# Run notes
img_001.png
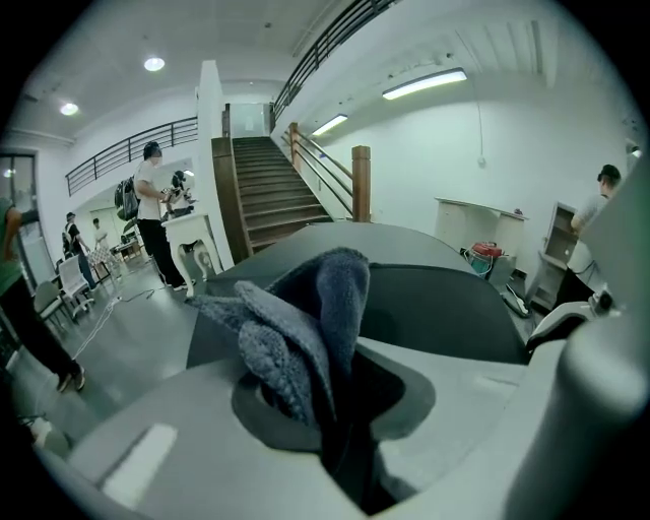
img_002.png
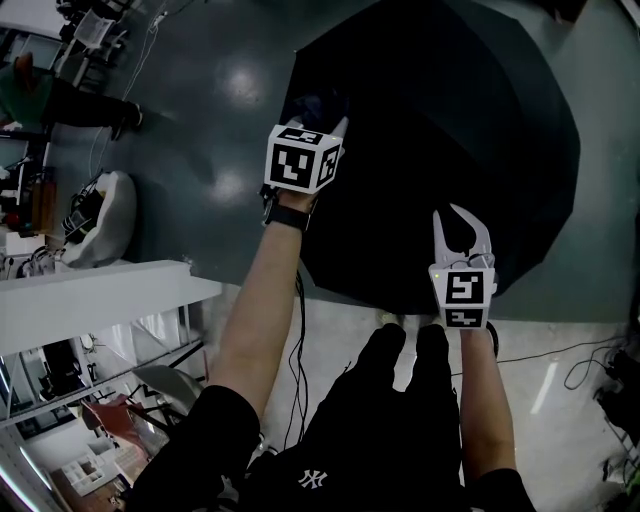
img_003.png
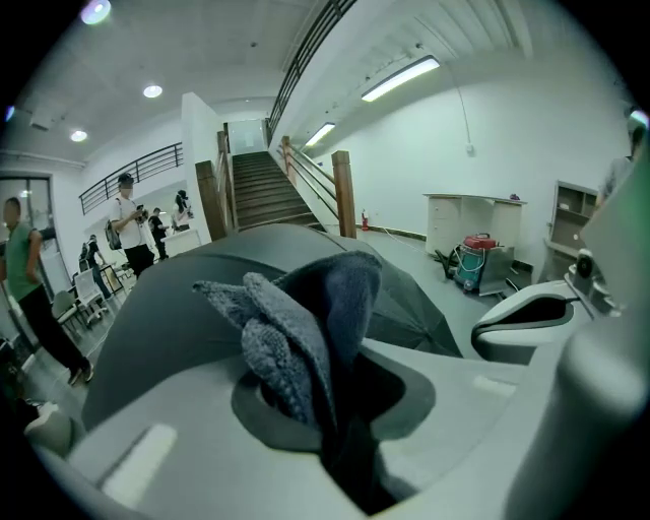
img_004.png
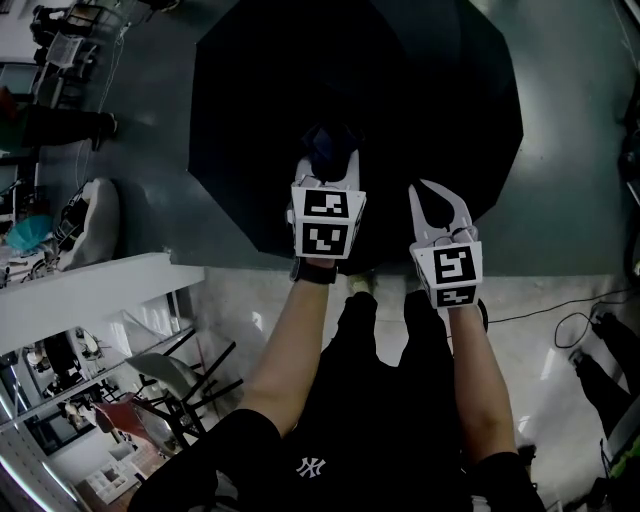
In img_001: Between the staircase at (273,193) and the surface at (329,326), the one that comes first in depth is the surface at (329,326).
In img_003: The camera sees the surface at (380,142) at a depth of 2.2 m.
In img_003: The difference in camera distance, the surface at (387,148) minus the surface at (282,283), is 2.1 m.
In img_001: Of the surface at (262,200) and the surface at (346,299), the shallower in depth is the surface at (346,299).
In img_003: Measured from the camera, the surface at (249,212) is 2.2 m away.
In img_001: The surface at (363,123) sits 2.5 m from the camera.
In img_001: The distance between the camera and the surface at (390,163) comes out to 2.4 m.
